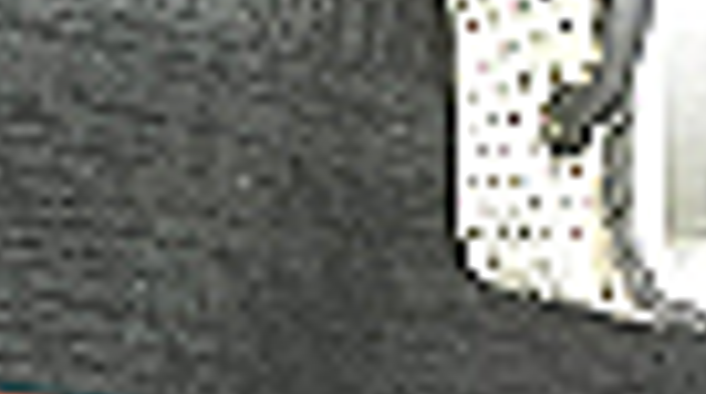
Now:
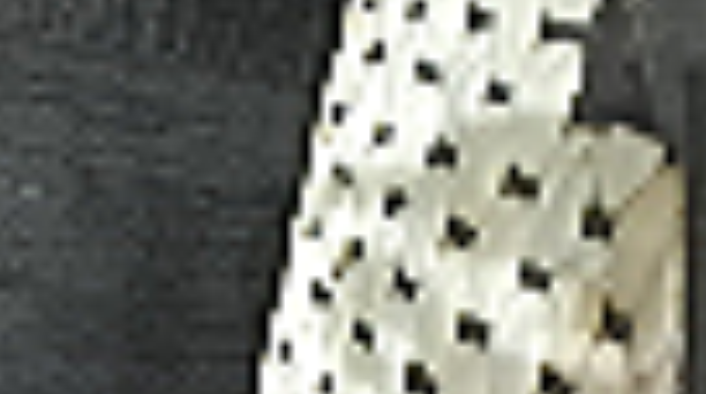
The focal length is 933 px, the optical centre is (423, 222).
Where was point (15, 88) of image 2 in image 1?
[239, 86]
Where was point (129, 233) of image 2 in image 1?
[330, 220]
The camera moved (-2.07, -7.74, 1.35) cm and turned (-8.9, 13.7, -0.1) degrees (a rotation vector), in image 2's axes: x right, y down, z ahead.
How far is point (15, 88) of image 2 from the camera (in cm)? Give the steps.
In image 1: (239, 86)
Lens distortion: small
Corrected for the turn = (239, 86) rotated by (8.9, -13.7, 0.1) degrees = (-22, -86)
Shift in y = -86 − 88 = -174 px
Pixels from centre = -86 − 222 = -308 px
Depth = (focal length × move down − pixels from centre × move ahead) / shift = (933 × (-7.74) − (-308) × 1.35) / (-174) = (-7221.42 − (-415.8)) / (-174) = -6805.62 / (-174) = 39.1 cm
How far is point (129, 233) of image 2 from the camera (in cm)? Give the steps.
In image 1: (330, 220)
Lens distortion: small
Corrected for the turn = (330, 220) rotated by (8.9, -13.7, 0.1) degrees = (91, 69)
Shift in y = 69 − 233 = -164 px
Pixels from centre = 69 − 222 = -153 px
Depth = (focal length × move down − pixels from centre × move ahead) / shift = (933 × (-7.74) − (-153) × 1.35) / (-164) = (-7221.42 − (-206.55)) / (-164) = -7014.87 / (-164) = 42.8 cm
